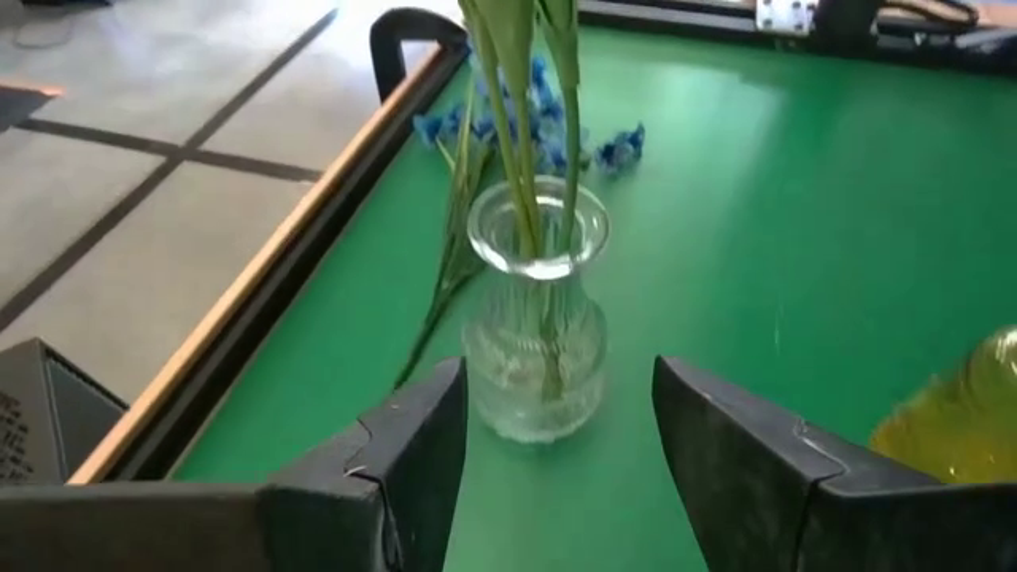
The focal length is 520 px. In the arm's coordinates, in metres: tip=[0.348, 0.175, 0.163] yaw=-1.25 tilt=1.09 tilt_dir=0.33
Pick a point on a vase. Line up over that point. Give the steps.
Vase: pixel (539, 320)
Where the gripper would land: below the picture
Error right in the picture ~ -0.001 m
Error up in the picture ~ 0.069 m
Picture right, in the arm's axes = (cos(yaw), sin(yaw)) = (cos(-1.25), sin(-1.25)) = (0.315, -0.949)
Picture up, in the arm's axes = (-sin(yaw), cos(yaw)) = (0.949, 0.315)
Move = error right * picture right + error up * picture up = -0.001 * (0.315, -0.949) + 0.069 * (0.949, 0.315) = (0.065, 0.023) m
Goal = tip + move = (0.348, 0.175) + (0.065, 0.023) = (0.413, 0.198) m
Length of the move = sqrt(0.065**2 + 0.023**2) = 0.069 m
Lined up before moving (within 0.02 m)? 0.069 >= 0.02, so no
